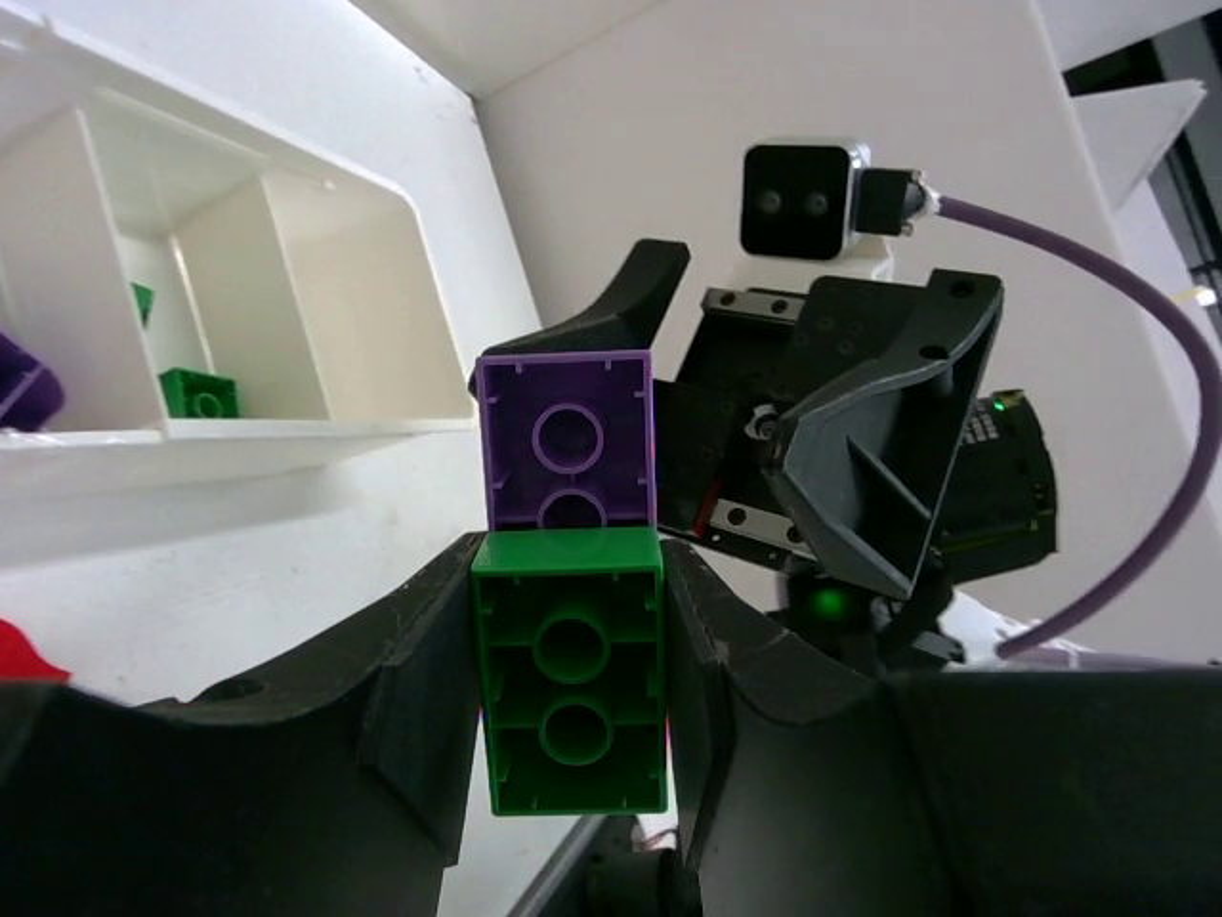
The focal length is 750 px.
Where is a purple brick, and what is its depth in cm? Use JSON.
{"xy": [566, 419], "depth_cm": 14.4}
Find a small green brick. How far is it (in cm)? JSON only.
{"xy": [197, 396], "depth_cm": 33.3}
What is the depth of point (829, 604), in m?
0.313
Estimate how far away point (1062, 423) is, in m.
0.695
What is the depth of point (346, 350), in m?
0.432
